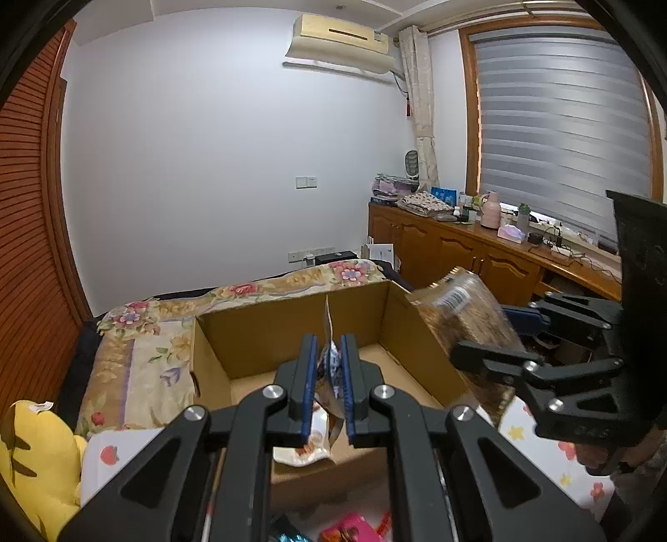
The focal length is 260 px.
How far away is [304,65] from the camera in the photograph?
4.889ft

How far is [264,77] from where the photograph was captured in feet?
4.654

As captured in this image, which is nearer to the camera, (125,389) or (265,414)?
(265,414)

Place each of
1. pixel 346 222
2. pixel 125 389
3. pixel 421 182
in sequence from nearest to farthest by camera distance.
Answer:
pixel 125 389, pixel 421 182, pixel 346 222

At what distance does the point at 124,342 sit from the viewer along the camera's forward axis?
0.707 m

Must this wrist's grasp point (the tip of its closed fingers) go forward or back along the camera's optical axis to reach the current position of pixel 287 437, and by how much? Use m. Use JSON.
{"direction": "back", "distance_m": 0.063}

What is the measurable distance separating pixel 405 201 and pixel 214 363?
5.916ft

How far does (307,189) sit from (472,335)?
6.493ft

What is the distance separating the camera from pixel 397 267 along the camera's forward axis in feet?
6.697

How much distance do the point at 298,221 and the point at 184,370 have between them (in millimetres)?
1543

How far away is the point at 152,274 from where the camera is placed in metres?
1.621

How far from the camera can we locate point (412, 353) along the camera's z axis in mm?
374

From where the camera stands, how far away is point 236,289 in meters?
1.179

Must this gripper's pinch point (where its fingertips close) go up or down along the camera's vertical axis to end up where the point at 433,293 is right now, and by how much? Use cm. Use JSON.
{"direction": "up", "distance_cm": 2.4}

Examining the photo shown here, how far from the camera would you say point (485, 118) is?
55.16 inches

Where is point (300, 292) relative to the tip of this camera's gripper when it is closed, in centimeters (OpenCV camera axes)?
(-14.3, 4.0, 105.4)

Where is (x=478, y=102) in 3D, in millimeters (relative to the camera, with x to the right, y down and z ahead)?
(1134, -1333, 1379)

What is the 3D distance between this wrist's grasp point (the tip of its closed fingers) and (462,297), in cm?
8.4

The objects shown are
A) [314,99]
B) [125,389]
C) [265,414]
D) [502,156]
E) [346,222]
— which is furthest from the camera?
[346,222]

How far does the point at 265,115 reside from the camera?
1.559 metres

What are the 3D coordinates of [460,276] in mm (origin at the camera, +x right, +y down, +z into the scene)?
(87, 0, 157)

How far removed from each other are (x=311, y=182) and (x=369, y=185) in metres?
0.560

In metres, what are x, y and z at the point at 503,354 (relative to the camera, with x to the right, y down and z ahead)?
(0.090, 0.041, 0.107)

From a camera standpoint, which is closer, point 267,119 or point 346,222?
point 267,119

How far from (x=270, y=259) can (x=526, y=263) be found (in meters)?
1.806

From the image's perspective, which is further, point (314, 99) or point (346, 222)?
point (346, 222)

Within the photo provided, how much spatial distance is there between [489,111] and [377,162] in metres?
1.115
